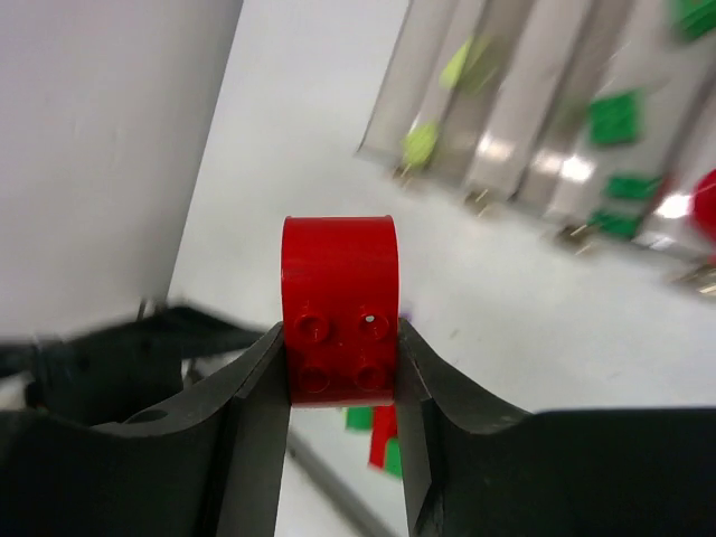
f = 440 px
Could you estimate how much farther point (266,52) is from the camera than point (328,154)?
Approximately 9.8 cm.
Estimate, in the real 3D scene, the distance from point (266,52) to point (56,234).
Approximately 43.6 cm.
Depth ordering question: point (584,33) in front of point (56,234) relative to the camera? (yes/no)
Yes.
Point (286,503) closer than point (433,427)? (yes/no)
No.
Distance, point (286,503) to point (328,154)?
Approximately 42.1 cm.
